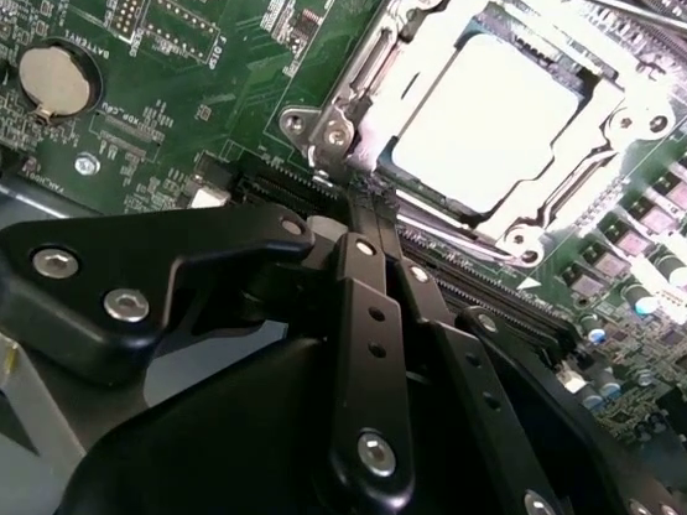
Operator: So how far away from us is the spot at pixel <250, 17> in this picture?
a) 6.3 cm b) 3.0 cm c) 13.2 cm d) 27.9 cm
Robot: c
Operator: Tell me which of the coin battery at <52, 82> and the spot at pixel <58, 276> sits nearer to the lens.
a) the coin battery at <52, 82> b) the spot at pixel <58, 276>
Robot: b
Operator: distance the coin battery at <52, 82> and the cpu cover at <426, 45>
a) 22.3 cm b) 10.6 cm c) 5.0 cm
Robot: b
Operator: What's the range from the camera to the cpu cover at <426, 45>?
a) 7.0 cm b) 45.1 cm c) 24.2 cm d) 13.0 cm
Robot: d
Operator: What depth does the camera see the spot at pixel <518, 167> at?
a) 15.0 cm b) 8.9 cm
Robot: a
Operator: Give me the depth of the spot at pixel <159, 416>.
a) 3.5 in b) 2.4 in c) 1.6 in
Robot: b
